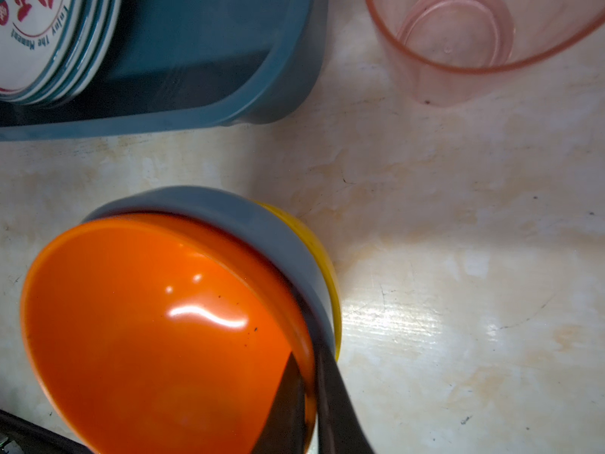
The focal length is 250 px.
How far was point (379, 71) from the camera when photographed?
0.145 m

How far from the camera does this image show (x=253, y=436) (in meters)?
0.116

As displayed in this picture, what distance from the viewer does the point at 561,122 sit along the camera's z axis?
120mm

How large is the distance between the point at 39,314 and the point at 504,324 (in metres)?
0.220

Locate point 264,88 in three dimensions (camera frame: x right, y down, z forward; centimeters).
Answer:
(-1.5, -5.0, 9.6)

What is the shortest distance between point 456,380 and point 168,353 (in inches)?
6.55

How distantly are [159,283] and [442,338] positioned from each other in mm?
161

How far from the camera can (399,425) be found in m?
0.177

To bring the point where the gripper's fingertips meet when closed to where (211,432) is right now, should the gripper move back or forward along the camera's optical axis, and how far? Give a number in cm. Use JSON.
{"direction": "forward", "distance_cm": 2.6}

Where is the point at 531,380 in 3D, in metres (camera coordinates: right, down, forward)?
(0.130, 0.082, 0.144)

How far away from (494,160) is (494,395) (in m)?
0.130

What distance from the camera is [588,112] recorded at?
116 mm

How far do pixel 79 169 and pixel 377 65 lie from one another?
0.282 m

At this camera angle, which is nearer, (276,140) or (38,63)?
(276,140)

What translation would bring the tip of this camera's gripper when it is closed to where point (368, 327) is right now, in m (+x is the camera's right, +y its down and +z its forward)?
(0.042, 0.016, 0.077)

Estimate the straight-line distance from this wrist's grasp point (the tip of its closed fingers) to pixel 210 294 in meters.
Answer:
0.056

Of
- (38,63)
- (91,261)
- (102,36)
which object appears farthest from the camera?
(38,63)

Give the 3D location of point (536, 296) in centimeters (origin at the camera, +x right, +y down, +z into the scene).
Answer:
(12.8, 3.5, 13.6)

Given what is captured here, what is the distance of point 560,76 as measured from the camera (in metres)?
0.117

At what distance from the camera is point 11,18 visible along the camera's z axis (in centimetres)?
20.8

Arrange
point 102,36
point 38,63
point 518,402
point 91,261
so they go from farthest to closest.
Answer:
point 38,63
point 102,36
point 518,402
point 91,261

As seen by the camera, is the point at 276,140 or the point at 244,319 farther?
the point at 276,140

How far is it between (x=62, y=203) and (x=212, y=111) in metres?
0.264

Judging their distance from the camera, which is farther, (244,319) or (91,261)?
(244,319)

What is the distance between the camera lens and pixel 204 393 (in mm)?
128

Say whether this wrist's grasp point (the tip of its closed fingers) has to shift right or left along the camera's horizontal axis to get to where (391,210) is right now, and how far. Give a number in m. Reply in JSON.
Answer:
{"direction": "right", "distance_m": 0.053}

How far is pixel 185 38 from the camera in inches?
7.19
